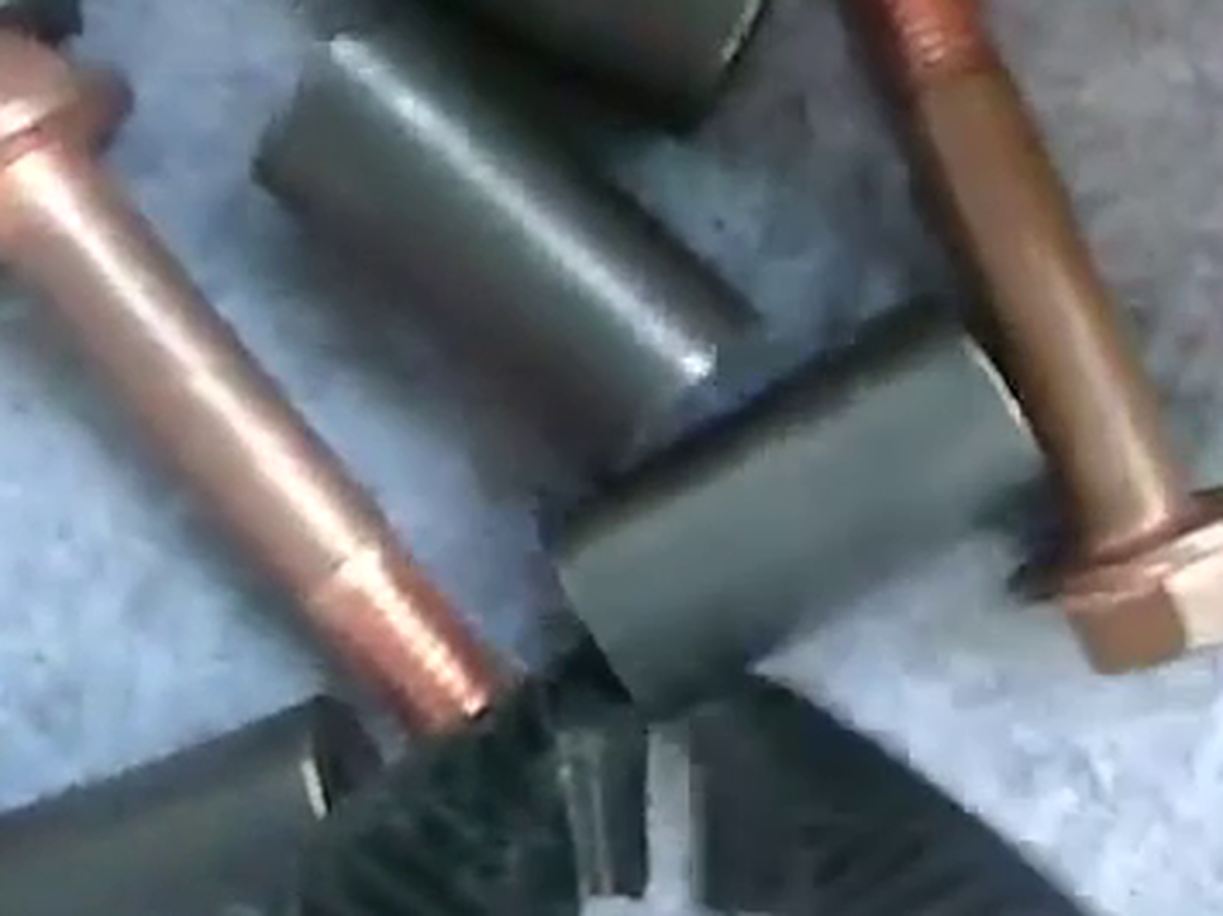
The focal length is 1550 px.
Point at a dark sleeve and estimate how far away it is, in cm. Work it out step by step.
Pixel: (800, 497)
Endpoints: (580, 620), (1005, 384)
Size in pixels = √((1005 - 580)² + (620 - 384)²) = 486 px
True size ≈ 3.4 cm
Distance = focal length × true size / size in pixels = 1550 × 3.4 / 486 = 10.8 cm
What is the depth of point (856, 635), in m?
0.13
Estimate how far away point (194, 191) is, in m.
0.12
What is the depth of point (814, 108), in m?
0.12
